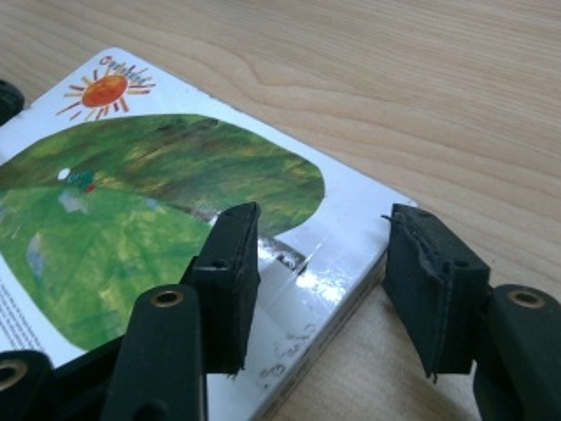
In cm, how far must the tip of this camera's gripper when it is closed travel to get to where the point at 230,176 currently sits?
3.6

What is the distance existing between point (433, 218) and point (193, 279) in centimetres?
5.5

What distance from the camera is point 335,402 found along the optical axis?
0.10m

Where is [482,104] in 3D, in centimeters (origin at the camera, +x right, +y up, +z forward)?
(7.8, 4.1, 14.4)

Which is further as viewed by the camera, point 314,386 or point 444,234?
point 314,386

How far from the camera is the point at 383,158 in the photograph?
14.2 centimetres

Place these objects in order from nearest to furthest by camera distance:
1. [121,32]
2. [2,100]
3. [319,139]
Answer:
[319,139]
[2,100]
[121,32]

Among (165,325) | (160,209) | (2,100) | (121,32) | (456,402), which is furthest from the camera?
(121,32)

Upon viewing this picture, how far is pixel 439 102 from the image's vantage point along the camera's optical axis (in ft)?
0.49

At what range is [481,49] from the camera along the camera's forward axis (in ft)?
0.52

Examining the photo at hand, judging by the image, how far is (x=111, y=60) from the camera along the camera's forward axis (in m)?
0.20

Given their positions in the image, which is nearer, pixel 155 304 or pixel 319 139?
pixel 155 304

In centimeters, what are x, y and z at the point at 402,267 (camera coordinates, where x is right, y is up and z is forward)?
(2.8, -1.3, 8.7)

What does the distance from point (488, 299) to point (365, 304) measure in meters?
0.04

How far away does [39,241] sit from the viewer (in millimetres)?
132

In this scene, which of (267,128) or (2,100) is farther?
(2,100)

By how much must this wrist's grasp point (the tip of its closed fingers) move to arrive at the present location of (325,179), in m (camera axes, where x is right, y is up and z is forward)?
(0.001, 0.016, 0.002)

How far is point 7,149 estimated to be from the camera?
17.5cm

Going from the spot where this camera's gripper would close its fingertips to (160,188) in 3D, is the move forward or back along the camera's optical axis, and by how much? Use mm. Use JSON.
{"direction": "forward", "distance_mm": 20}

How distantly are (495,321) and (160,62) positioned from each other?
19.9cm

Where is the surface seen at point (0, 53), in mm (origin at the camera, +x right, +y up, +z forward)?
(-180, 101, 249)

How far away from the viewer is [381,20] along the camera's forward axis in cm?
18.3

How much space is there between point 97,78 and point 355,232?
163 millimetres

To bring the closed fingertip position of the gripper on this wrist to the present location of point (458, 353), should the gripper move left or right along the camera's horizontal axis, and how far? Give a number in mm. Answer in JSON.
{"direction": "right", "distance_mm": 21}

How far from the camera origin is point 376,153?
14.4 cm

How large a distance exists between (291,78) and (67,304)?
0.420 ft
